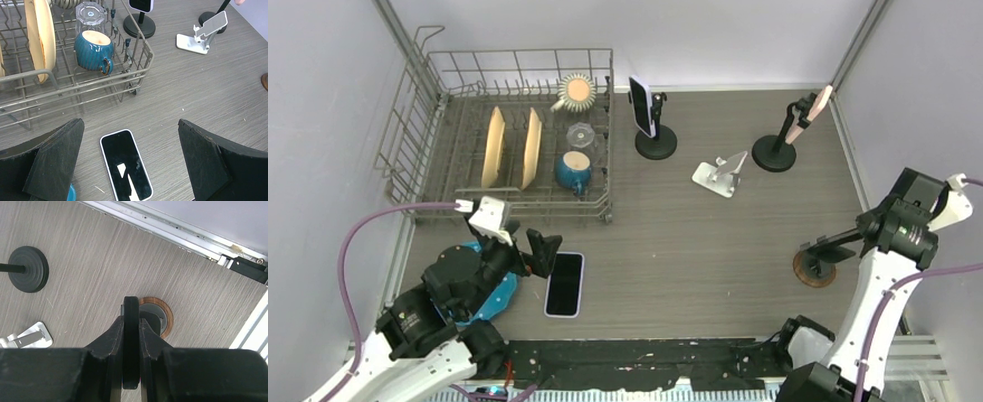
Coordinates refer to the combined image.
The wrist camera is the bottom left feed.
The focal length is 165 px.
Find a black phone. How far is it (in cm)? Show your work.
Location: (131, 343)
Edge pixels: (131, 296), (131, 389)
Span in the image = 389 − 296 = 93 px
True span ≈ 6.8 cm
Depth = focal length × true span / span in the image = 165 × 6.8 / 93 = 12.1 cm
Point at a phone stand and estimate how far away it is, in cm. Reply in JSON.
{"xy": [168, 316], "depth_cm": 31.4}
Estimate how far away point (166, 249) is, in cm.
31.4
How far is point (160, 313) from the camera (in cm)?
31.5
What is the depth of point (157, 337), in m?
0.093
